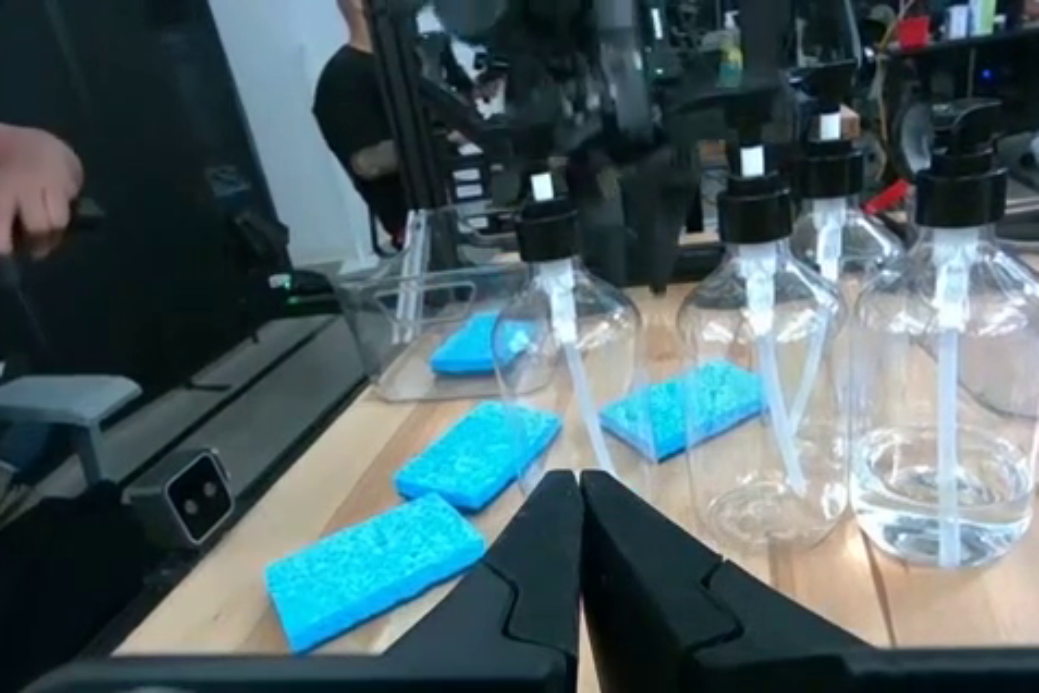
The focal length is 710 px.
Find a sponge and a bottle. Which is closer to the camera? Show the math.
Sponge: at (364, 569), depth ≈ 35.3 cm
Bottle: at (955, 325), depth ≈ 25.8 cm
Compare the depths: 25.8 < 35.3
Closer to the camera: bottle
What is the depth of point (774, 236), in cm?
27.1
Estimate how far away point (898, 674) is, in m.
0.04
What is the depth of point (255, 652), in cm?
33.2
